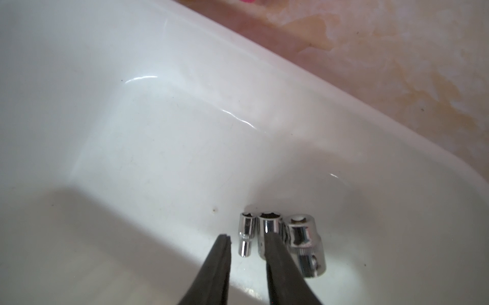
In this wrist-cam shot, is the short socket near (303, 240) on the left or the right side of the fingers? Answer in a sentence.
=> That's right.
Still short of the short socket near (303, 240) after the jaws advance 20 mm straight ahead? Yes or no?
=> No
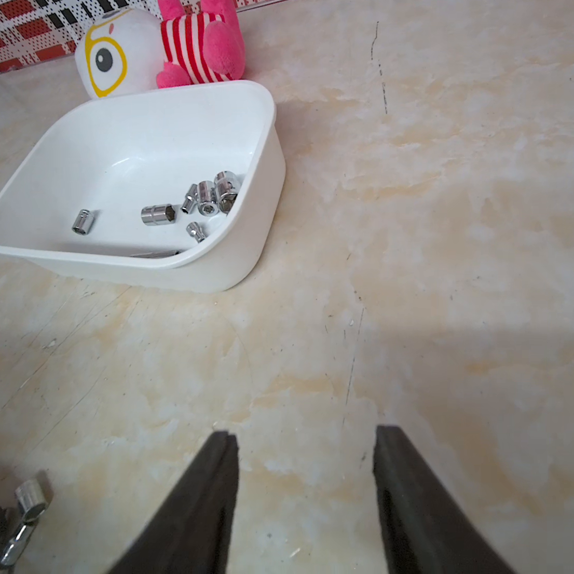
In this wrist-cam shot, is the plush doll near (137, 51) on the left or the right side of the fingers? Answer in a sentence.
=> That's left.
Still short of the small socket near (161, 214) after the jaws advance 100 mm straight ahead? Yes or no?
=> Yes
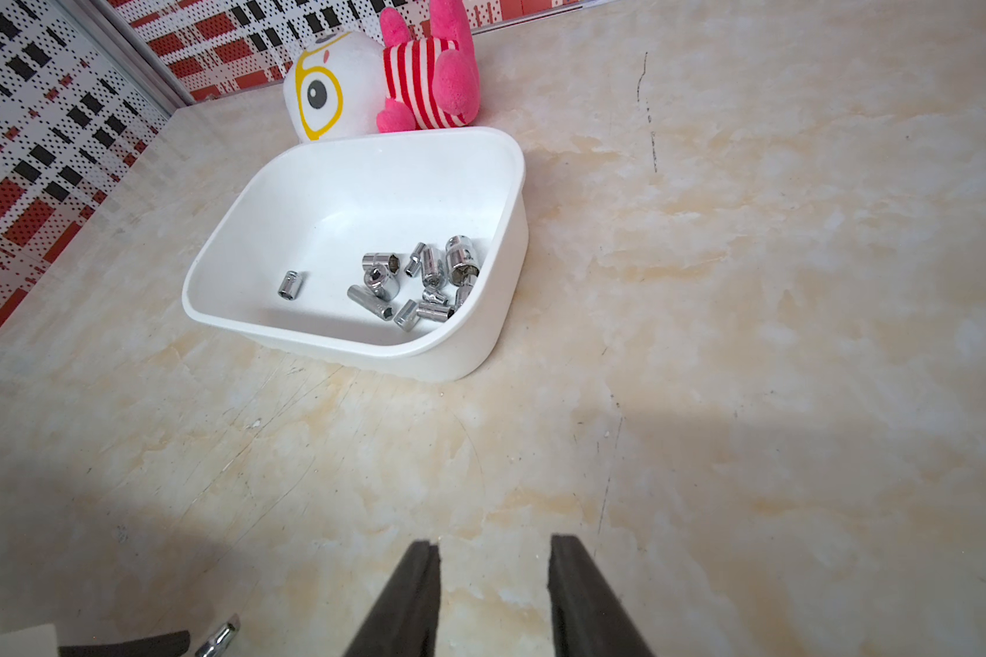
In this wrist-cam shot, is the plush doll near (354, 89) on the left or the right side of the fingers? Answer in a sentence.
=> That's left.
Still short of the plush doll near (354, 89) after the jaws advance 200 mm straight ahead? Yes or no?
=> Yes
